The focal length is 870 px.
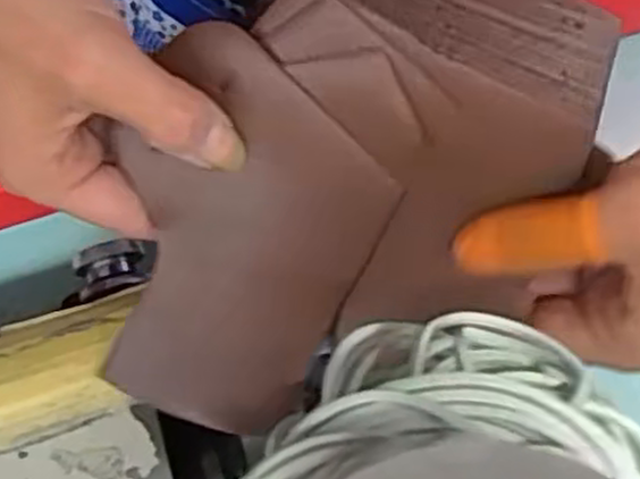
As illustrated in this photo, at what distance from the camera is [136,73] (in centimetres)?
25.4

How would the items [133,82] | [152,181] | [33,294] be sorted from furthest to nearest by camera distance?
[33,294], [152,181], [133,82]

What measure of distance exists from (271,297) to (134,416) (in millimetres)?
63

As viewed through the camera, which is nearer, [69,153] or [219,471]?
[69,153]

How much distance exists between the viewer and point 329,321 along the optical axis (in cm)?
30.1

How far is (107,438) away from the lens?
30.1cm

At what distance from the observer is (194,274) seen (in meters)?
0.301

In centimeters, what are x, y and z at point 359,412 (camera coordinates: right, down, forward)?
(0.5, 2.2, 11.5)

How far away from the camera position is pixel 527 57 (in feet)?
0.879

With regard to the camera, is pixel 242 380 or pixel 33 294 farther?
pixel 33 294

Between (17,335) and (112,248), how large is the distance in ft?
0.323

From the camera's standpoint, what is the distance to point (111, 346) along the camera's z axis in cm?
30.6

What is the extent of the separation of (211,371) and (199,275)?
0.110 ft

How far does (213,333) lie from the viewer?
0.302 metres

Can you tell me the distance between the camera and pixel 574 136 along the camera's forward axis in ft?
0.851

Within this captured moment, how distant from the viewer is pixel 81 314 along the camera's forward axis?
0.324 meters

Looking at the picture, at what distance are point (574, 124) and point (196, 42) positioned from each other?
12.1 centimetres

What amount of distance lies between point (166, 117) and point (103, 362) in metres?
0.098

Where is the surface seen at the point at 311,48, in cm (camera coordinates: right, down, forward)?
(-0.3, -6.0, 27.1)

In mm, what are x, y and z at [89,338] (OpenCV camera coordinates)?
(-84, 36, 314)

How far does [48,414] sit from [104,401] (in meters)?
0.020

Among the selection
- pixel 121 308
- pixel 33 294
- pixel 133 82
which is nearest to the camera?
pixel 133 82
